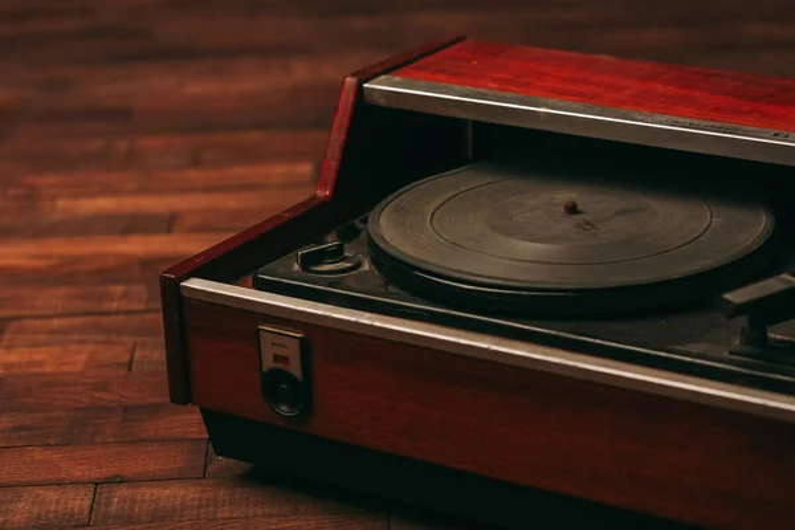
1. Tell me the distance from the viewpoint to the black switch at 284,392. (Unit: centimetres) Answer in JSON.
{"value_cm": 122.4}
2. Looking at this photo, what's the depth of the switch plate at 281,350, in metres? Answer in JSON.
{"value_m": 1.213}
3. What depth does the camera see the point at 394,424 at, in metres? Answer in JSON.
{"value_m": 1.201}
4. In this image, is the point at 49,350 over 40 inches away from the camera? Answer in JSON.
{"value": true}
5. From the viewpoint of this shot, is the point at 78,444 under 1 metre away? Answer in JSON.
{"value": false}
